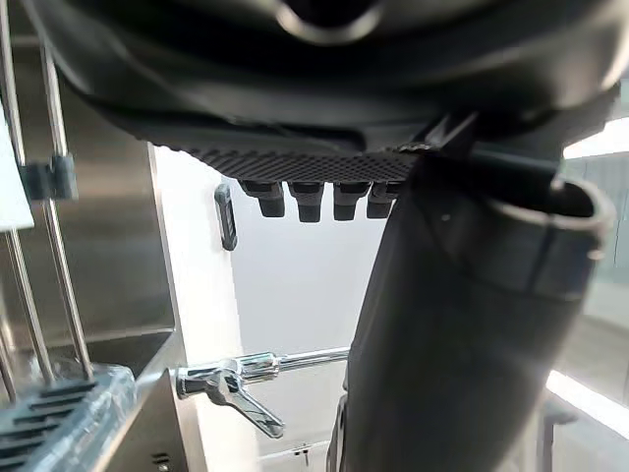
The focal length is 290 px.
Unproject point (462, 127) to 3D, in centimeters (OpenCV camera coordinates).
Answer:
(2.2, -2.0, 4.7)

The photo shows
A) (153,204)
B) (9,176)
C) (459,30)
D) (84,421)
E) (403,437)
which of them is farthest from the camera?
(153,204)

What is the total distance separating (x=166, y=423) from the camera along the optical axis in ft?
1.25

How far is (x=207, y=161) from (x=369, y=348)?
0.06 meters

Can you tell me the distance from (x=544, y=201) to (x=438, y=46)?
1.15 inches

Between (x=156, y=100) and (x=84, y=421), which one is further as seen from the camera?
(x=84, y=421)

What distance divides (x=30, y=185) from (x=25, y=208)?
75mm

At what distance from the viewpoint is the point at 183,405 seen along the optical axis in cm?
39.6

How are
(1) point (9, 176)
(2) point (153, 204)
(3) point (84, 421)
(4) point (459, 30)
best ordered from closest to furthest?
(4) point (459, 30), (1) point (9, 176), (3) point (84, 421), (2) point (153, 204)

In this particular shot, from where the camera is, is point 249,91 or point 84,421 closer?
point 249,91

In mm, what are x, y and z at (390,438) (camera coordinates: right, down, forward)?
(13, 39, 61)

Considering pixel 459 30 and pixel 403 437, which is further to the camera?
pixel 403 437

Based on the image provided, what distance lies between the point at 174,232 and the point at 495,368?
0.50 meters

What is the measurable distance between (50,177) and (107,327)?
224 millimetres

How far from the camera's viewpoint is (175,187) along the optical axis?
1.564 feet

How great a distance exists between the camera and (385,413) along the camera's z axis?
2.41 inches

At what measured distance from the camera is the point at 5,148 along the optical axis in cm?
14.9

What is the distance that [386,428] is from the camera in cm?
6.2

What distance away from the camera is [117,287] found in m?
0.37

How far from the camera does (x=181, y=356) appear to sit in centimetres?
41.6

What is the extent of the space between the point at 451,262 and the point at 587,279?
0.02 m

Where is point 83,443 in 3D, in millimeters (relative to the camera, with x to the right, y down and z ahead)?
(-163, 127, 193)

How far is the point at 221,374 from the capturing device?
35.9cm
